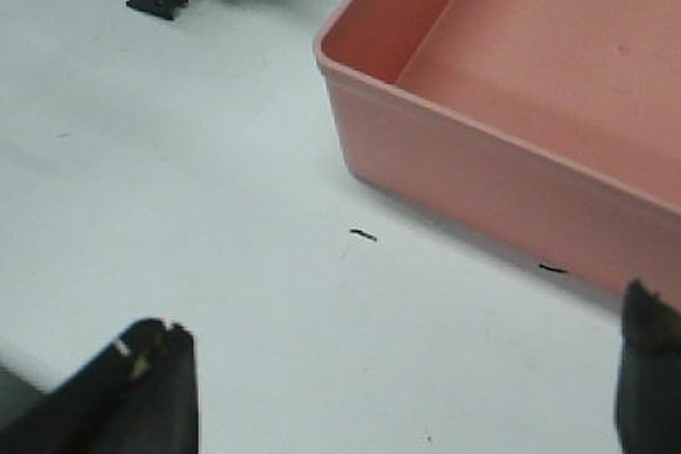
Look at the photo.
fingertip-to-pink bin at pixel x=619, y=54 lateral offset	right by 134 mm
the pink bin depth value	495 mm
